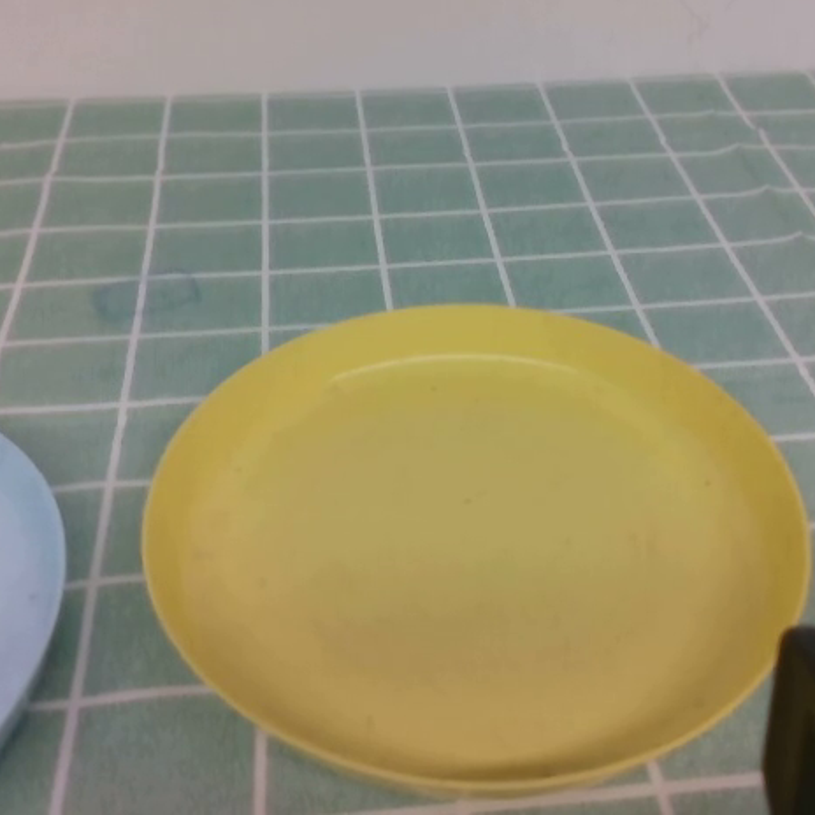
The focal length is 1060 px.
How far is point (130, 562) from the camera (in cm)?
31.2
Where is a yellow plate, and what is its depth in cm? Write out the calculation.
Location: (478, 550)
Edges: (143, 550), (808, 550)
Size in the image = 808 - 143 = 665 px
Real size ≈ 18.6 cm
Distance from the camera = focal length * real size / size in the image = 1060 * 18.6 / 665 = 29.6 cm
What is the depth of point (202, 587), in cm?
30.0
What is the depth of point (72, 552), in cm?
31.5
